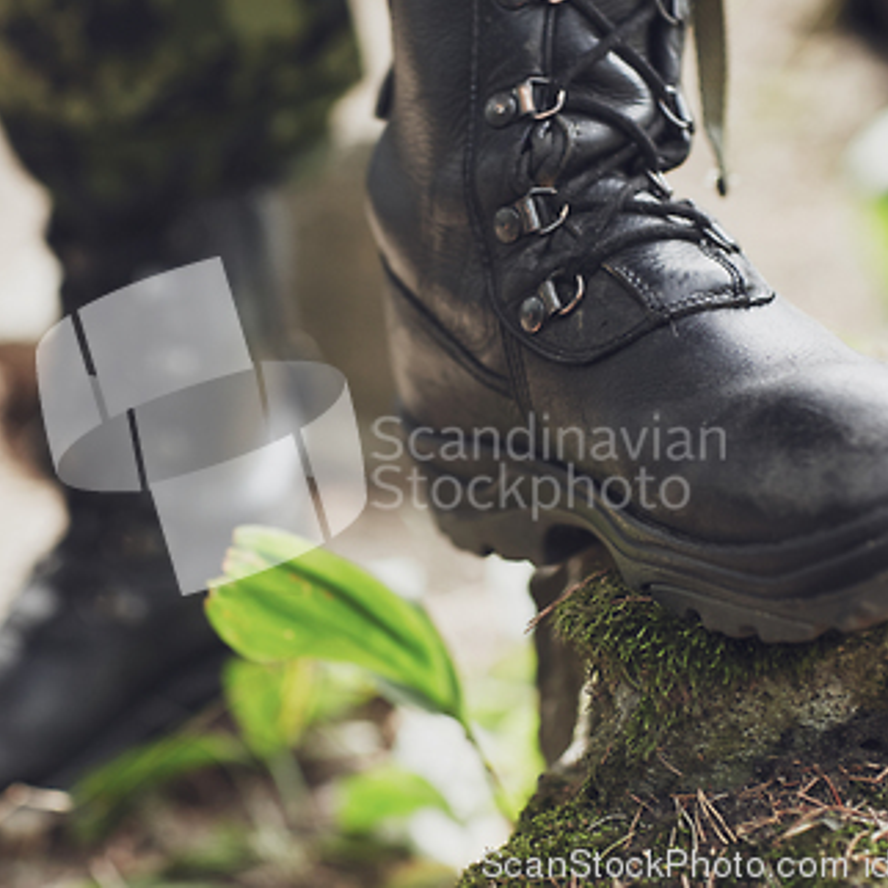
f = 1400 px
Depth of the green leaf at (329, 616) from the viewer?
1. 62 cm
2. 100 cm
Answer: 1.
How wide do my fingers need to spread to hold the green leaf at (329, 616)?
1. 7 cm
2. 3 cm
3. 2 cm
4. 5 cm
Answer: 4.
